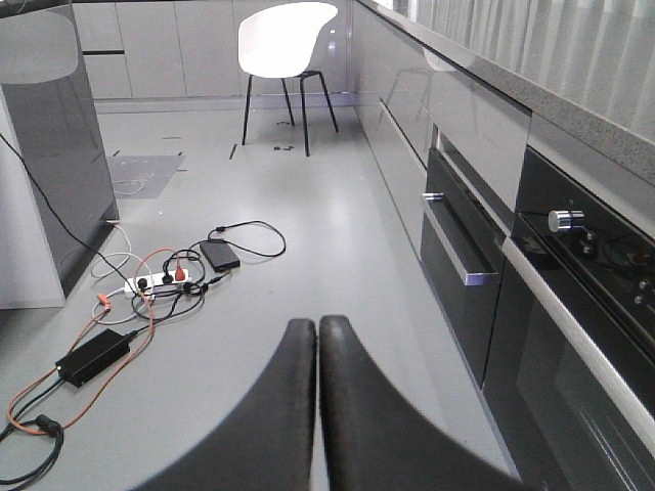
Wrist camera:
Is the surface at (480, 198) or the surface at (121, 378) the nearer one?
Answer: the surface at (480, 198)
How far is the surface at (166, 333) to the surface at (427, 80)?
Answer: about 1.08 metres
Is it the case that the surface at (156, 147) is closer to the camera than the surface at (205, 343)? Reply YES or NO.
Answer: NO
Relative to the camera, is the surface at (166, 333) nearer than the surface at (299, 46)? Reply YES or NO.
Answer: YES
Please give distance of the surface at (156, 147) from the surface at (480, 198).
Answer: about 2.43 metres
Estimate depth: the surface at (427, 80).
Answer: about 1.45 metres
